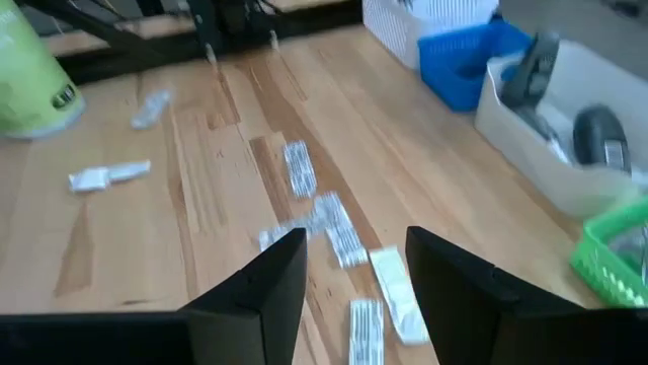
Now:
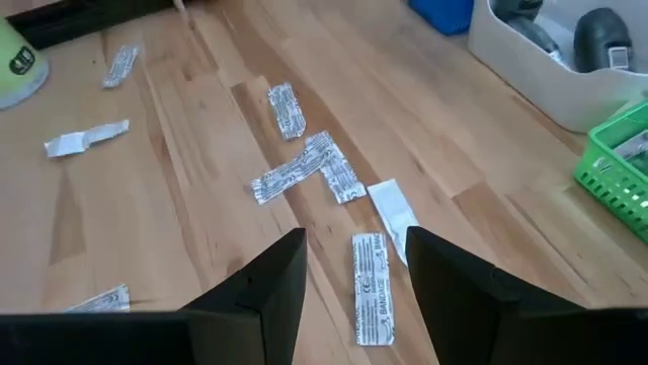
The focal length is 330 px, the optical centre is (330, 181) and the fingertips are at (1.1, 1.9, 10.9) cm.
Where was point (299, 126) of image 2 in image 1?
[310, 185]
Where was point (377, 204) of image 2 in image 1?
[377, 271]
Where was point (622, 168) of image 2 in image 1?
[612, 261]
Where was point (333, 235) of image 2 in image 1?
[333, 299]
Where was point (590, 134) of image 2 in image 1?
[585, 227]
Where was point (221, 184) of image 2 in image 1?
[229, 233]
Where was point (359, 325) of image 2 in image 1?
out of view
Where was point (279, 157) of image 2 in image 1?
[288, 214]
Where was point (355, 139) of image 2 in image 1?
[362, 204]
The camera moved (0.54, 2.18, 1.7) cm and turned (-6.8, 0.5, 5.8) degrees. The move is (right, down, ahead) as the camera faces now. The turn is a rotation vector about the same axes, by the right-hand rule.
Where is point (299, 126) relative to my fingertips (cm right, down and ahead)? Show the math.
In image 1: (310, 185)
Lens distortion: small
Corrected for the turn = (310, 185) rotated by (6.8, -0.5, -5.8) degrees = (306, 148)
Disparity in y = 148 - 126 = 22 px
Pixels from centre = 148 - 181 = -33 px
Depth = (focal length · move down - pixels from centre · move ahead) / disparity = (330 · 2.18 - (-33) · 1.7) / 22 = (719.4 - (-56.1)) / 22 = 775.5 / 22 = 35.2 cm
Right of the camera = (x - centre x) · depth / focal length = (299 - 330) · 35.2 / 330 = -3.3 cm
Down from the camera = (y - centre y) · depth / focal length = (126 - 181) · 35.2 / 330 = -5.9 cm
Offset = (right, down, depth) - fingertips = (-3.3, -5.9, 35.2) - (1.1, 1.9, 10.9) = (-4.4, -7.8, 24.3) cm
Is that point where the fingertips would close? no
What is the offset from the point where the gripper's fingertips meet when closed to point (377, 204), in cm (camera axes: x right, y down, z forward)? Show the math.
In image 1: (377, 271)
Lens distortion: small
Corrected for the turn = (377, 271) rotated by (6.8, -0.5, -5.8) degrees = (380, 225)
Disparity in y = 225 - 204 = 21 px
Pixels from centre = 225 - 181 = 44 px
Depth = (focal length · move down - pixels from centre · move ahead) / disparity = (330 · 2.18 - 44 · 1.7) / 21 = (719.4 - 74.8) / 21 = 644.6 / 21 = 30.7 cm
Right of the camera = (x - centre x) · depth / focal length = (377 - 330) · 30.7 / 330 = 4.4 cm
Down from the camera = (y - centre y) · depth / focal length = (204 - 181) · 30.7 / 330 = 2.1 cm
Offset = (right, down, depth) - fingertips = (4.4, 2.1, 30.7) - (1.1, 1.9, 10.9) = (3.3, 0.2, 19.8) cm
Is that point where the fingertips would close? no
